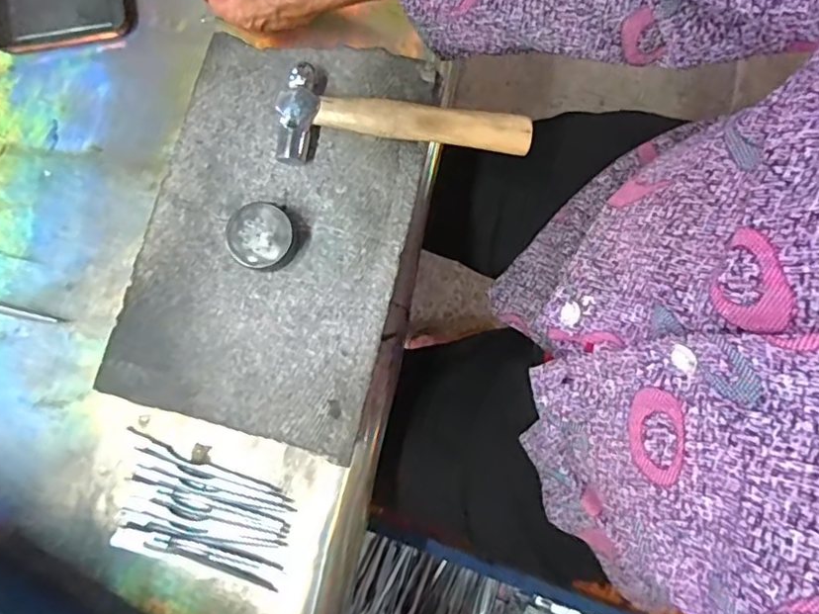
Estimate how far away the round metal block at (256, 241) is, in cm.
32.7
